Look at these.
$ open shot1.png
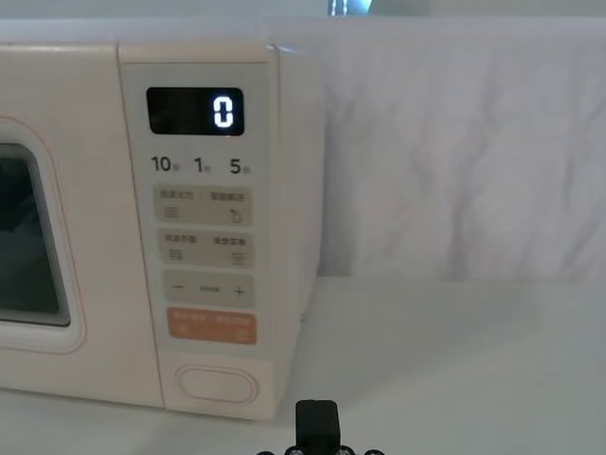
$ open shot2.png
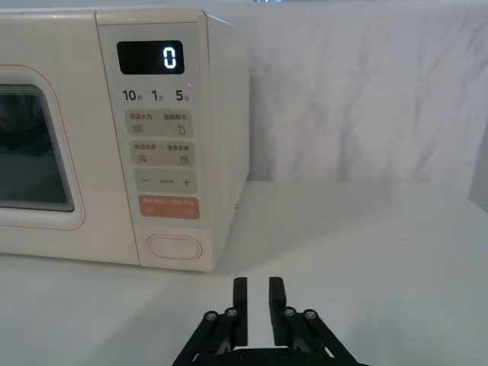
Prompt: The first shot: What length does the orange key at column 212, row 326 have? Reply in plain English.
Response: The actual length of the orange key at column 212, row 326 is close to 0.058 meters.

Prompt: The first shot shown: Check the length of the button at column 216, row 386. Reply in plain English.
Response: The length of the button at column 216, row 386 is about 0.058 meters.

